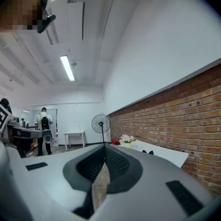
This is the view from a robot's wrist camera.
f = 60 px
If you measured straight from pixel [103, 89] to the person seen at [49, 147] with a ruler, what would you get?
3.69 m.
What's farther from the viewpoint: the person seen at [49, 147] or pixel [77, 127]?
Pixel [77, 127].
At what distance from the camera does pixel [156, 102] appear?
0.81 m.
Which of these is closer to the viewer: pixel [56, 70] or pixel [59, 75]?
Pixel [56, 70].
